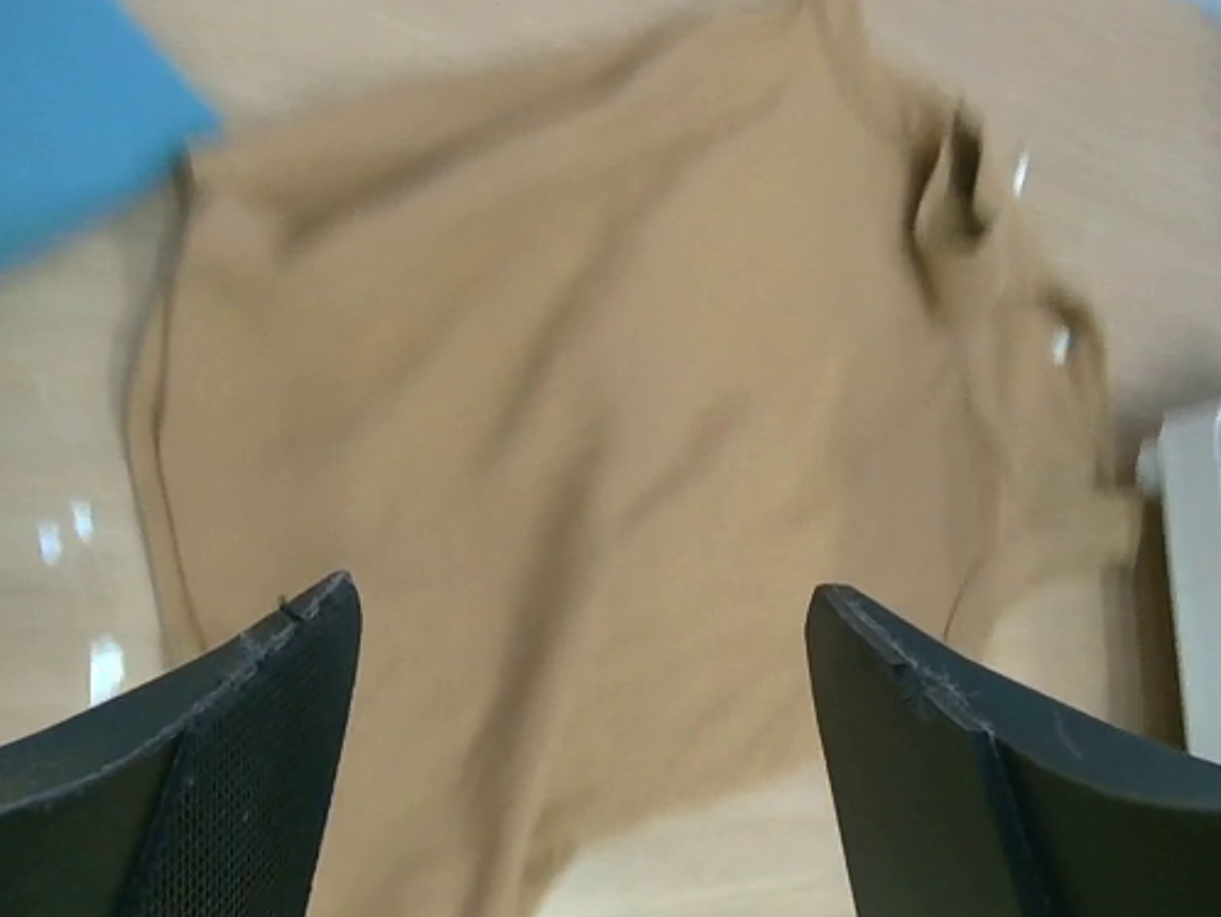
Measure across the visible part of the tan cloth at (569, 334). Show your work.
Actual span ≈ 30.4 cm
Edges: (466, 80), (752, 781)
Span in pixels = √((752 − 466)² + (781 − 80)²) = 757 px
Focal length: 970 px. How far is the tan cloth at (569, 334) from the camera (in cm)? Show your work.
Distance = focal length × actual span / span in pixels = 970 × 30.4 / 757 = 39.0 cm
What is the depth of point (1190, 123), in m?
0.683
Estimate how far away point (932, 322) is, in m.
0.500
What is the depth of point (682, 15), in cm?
43.4
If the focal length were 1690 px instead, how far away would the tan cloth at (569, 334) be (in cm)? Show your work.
Distance = focal length × actual span / span in pixels = 1690 × 30.4 / 757 = 67.9 cm
